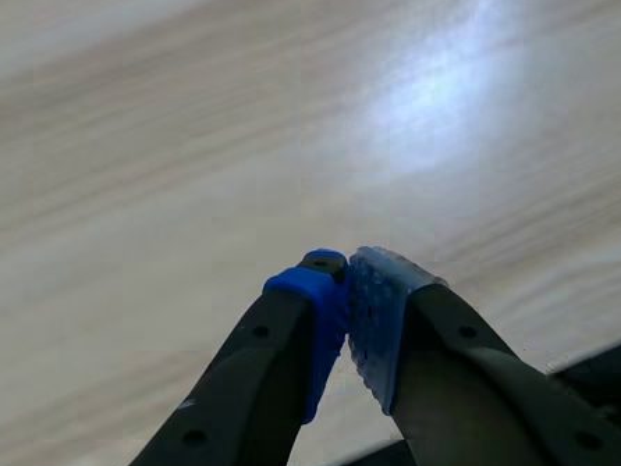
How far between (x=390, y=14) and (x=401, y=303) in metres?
0.175

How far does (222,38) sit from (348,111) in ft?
0.216

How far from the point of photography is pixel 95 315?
0.680ft

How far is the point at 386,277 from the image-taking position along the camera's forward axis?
0.349 ft

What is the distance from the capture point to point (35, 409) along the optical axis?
198mm

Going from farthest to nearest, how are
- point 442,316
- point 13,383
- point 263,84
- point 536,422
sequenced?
point 263,84 → point 13,383 → point 442,316 → point 536,422

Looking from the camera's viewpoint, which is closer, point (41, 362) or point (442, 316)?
point (442, 316)

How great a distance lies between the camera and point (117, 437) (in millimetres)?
194

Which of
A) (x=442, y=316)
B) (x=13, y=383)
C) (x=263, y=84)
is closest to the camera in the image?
(x=442, y=316)

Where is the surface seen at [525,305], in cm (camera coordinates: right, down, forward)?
(7.8, 2.6, 19.9)

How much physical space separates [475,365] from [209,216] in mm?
153

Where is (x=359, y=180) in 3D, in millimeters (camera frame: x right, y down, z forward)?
(19, -21, 217)

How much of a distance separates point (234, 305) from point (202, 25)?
0.411 feet

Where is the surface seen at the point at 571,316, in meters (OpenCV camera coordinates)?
(0.094, 0.030, 0.197)

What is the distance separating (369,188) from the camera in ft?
0.707

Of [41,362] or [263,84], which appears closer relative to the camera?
[41,362]

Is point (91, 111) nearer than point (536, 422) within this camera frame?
No

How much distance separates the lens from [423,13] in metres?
0.237

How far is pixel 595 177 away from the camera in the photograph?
211 mm

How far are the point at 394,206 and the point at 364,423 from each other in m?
0.082

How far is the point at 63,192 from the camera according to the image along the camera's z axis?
223 millimetres

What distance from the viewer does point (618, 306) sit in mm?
197
